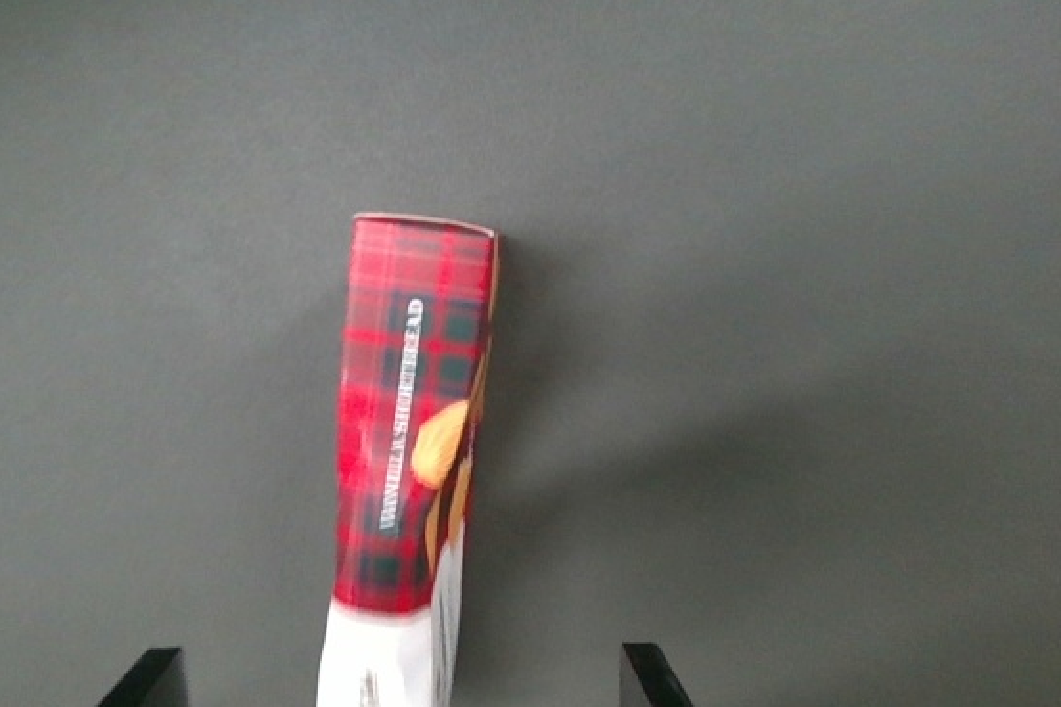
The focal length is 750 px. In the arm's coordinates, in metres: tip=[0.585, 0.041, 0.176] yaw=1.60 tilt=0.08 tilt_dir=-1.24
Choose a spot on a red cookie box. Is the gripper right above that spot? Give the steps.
Red cookie box: pixel (406, 577)
Where the gripper would land: (428, 543)
Offset right in the image ≈ -0.007 m
Offset up in the image ≈ -0.011 m
Image right, in the arm's axes = (cos(yaw), sin(yaw)) = (cos(1.60), sin(1.60)) = (-0.029, 1.000)
Image up, in the arm's axes = (-sin(yaw), cos(yaw)) = (-1.000, -0.029)
Move = offset right × image right + offset up × image up = -0.007 × (-0.029, 1.000) + (-0.011) × (-1.000, -0.029) = (0.011, -0.007) m
Goal = tip + move = (0.585, 0.041) + (0.011, -0.007) = (0.596, 0.034) m
Length of the move = √(0.011² + (-0.007)²) = 0.013 m
Lined up (within 0.02 m)? 0.013 < 0.02, so yes
